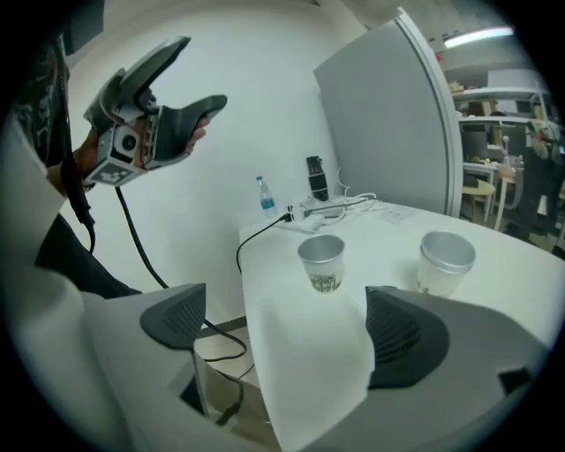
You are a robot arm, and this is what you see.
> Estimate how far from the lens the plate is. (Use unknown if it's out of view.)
unknown
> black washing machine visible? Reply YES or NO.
NO
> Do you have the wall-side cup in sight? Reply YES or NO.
YES
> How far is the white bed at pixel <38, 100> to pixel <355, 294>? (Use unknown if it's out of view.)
unknown
